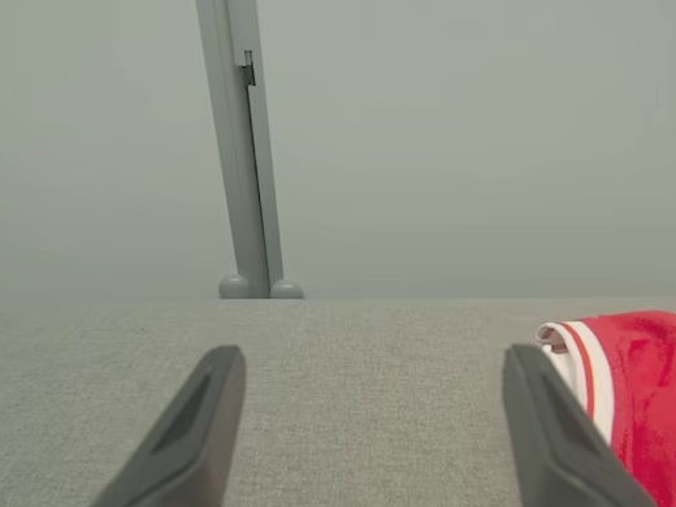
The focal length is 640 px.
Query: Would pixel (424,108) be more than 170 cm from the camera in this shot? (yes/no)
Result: no
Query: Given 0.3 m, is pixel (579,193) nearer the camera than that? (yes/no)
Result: no
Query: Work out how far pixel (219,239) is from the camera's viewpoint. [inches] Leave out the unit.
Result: 31.1
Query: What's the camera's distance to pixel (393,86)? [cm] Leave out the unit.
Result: 67.9
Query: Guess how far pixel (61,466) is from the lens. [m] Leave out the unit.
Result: 0.301
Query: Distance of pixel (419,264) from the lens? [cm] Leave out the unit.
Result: 75.4
